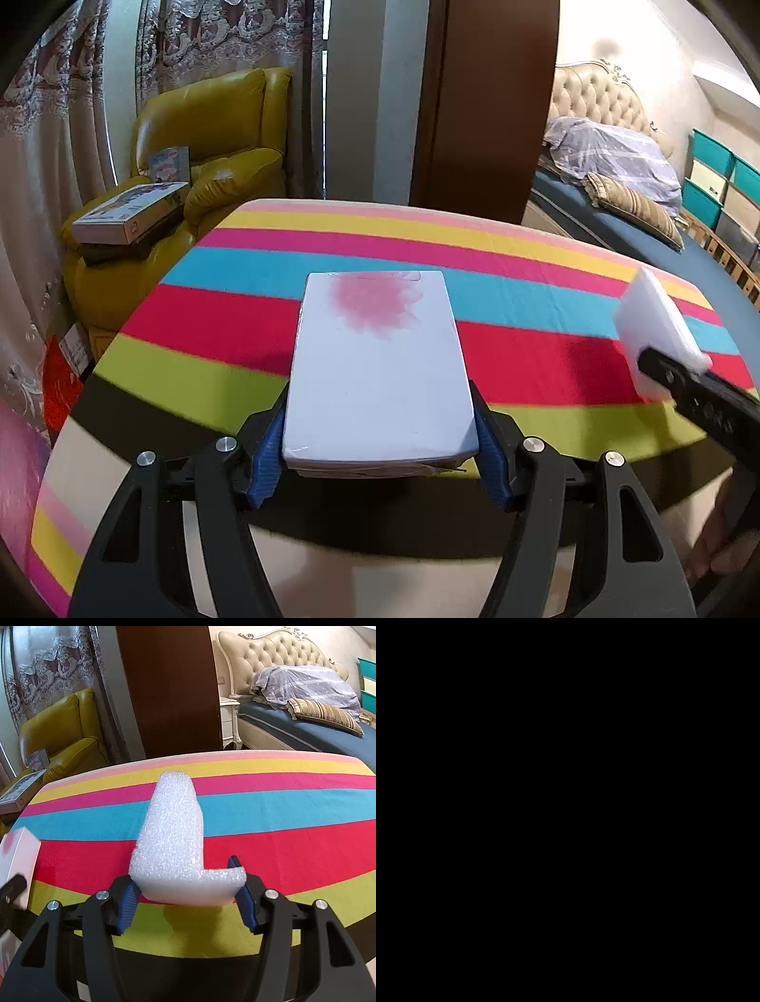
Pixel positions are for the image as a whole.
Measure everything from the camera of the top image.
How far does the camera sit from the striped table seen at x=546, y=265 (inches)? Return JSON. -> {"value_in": 10.6}
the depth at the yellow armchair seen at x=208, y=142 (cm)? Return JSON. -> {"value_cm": 93.9}
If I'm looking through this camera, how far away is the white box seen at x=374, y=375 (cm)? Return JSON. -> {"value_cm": 10.4}
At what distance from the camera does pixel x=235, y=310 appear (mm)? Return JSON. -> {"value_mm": 200}
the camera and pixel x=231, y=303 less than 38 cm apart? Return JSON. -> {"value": true}
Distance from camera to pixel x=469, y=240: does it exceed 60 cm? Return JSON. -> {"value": false}
